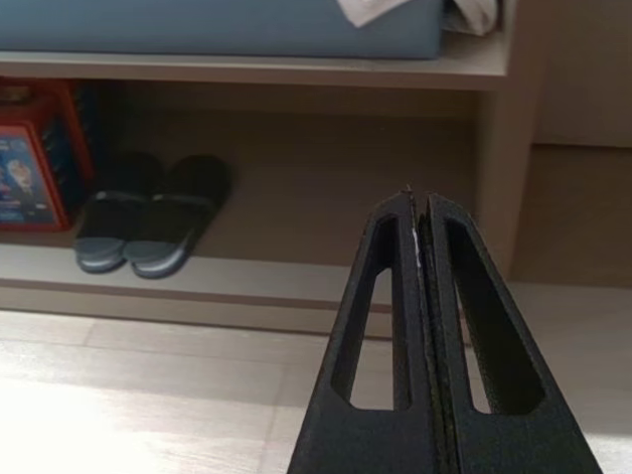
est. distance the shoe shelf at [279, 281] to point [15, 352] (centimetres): 40.5
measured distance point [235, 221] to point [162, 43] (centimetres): 38.9
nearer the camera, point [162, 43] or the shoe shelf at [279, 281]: point [162, 43]
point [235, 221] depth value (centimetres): 107.0
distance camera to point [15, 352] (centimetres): 99.4
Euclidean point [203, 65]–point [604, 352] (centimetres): 66.7
